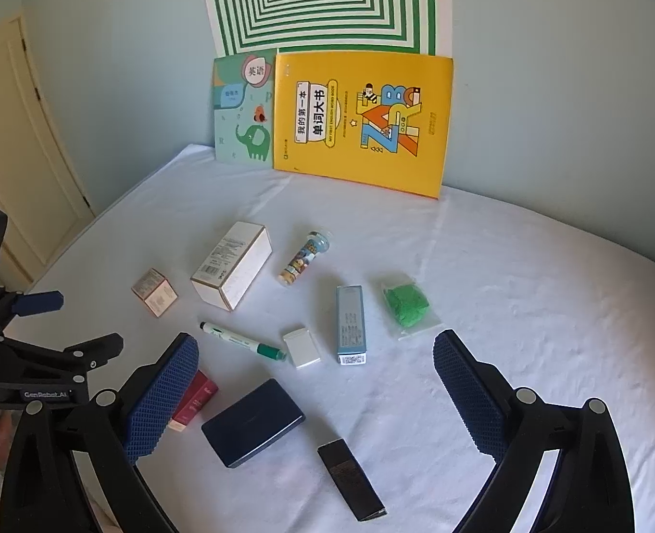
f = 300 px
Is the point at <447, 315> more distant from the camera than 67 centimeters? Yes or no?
No
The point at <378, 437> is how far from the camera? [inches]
About 9.1 inches
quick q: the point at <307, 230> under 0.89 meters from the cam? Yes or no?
Yes
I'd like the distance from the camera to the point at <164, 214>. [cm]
About 50.4 centimeters
